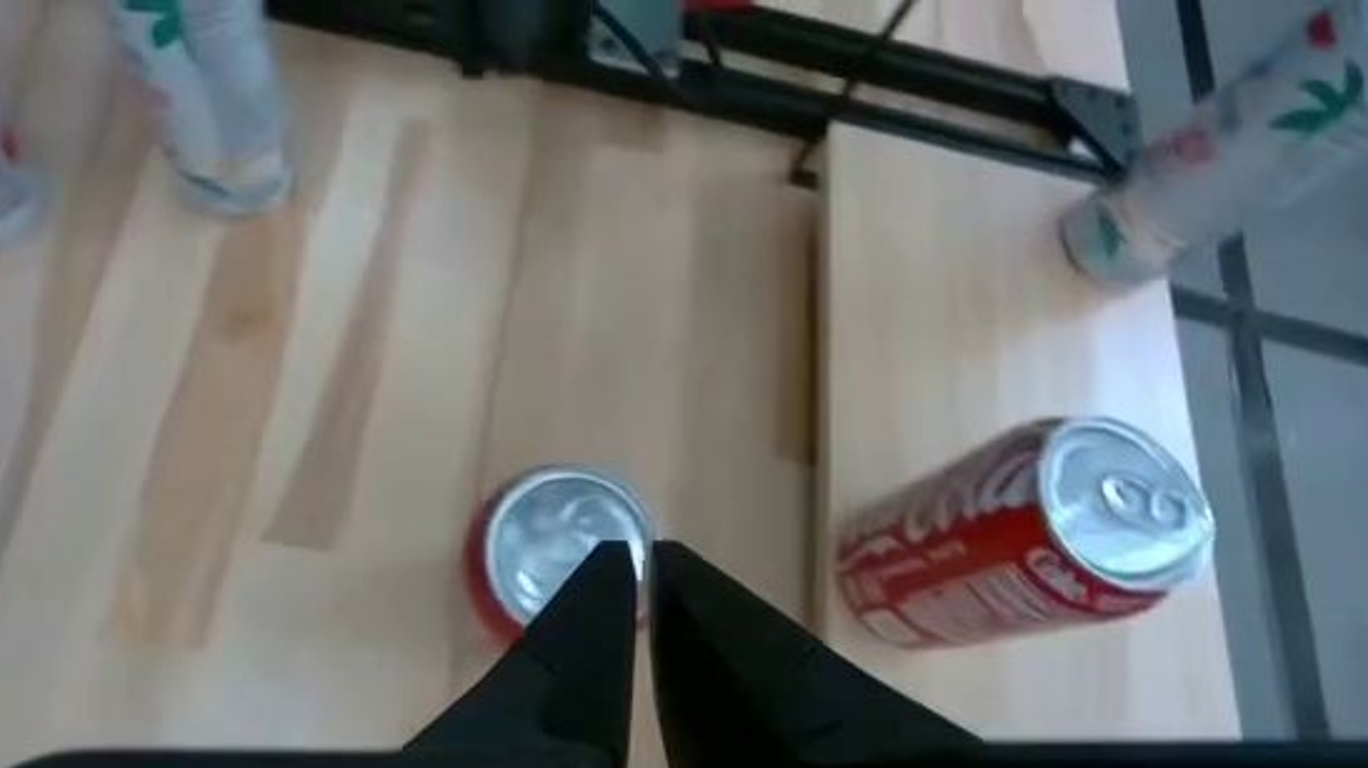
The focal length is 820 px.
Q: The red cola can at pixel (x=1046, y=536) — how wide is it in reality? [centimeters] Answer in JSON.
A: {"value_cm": 6.3}
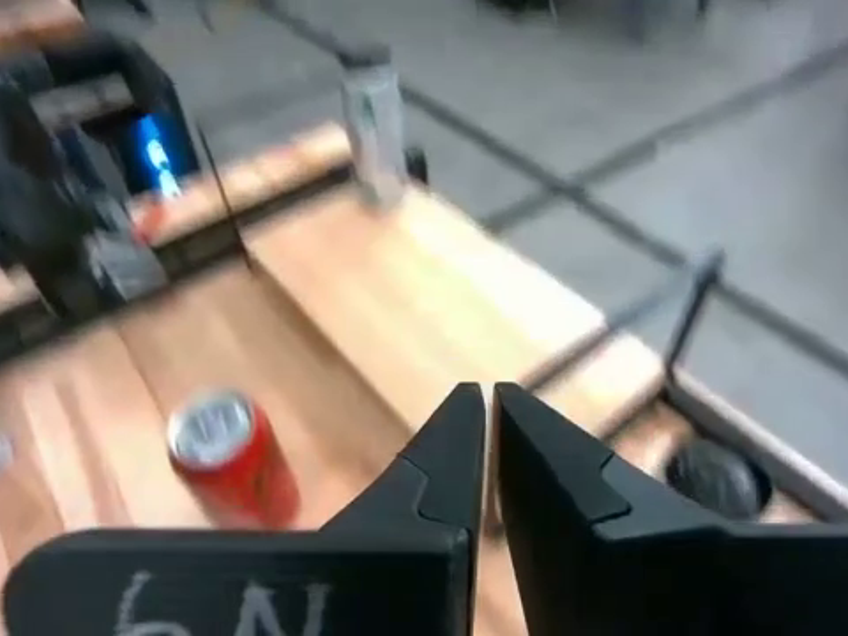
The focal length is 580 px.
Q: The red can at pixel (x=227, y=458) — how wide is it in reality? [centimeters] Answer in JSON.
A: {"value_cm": 5.8}
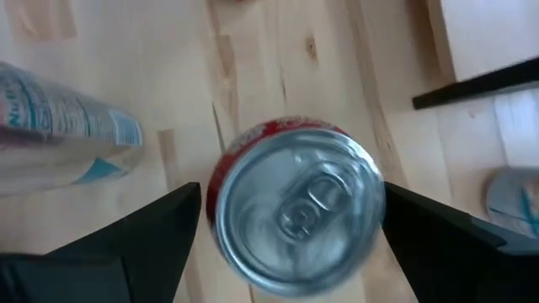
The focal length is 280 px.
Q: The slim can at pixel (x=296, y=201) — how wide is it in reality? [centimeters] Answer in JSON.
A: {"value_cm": 5.9}
